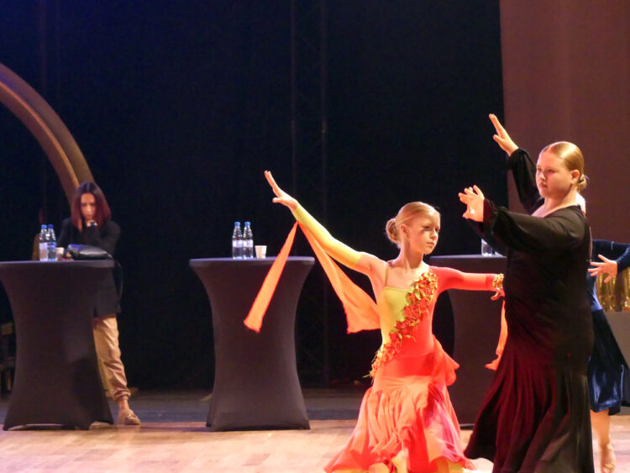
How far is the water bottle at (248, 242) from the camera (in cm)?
2320.0
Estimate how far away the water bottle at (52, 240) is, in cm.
2350.0
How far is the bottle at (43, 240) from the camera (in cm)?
2350.0
